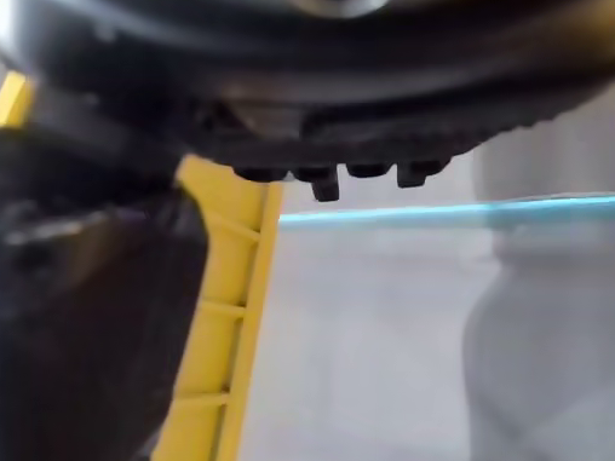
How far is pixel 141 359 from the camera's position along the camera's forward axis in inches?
2.34

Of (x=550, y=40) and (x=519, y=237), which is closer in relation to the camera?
(x=550, y=40)

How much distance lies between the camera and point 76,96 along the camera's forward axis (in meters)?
0.054

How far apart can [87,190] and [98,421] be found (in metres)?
0.034

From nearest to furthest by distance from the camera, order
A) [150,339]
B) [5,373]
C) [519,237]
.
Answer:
[5,373], [150,339], [519,237]

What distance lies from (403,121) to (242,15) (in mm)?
30

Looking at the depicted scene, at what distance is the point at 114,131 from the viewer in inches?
2.24

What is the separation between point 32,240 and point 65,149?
0.72 inches

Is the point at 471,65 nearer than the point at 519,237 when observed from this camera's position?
Yes

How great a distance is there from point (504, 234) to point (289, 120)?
94.0 centimetres

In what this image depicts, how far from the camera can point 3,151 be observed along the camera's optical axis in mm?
47

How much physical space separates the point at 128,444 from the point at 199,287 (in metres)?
0.029

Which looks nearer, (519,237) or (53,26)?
(53,26)

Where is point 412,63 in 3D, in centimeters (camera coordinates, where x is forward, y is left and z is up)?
(5.1, -1.5, 2.3)

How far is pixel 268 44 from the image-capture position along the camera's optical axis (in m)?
0.049

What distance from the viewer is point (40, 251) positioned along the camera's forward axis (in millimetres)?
43

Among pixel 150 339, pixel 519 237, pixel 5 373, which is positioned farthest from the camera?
pixel 519 237

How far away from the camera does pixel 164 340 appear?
64 millimetres

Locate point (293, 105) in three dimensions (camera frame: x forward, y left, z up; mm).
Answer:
(56, 2, 19)

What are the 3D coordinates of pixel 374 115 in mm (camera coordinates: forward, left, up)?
(58, -11, 18)

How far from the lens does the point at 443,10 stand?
0.154 ft

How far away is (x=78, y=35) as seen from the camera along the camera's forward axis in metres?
0.048

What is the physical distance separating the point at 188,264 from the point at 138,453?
35 millimetres
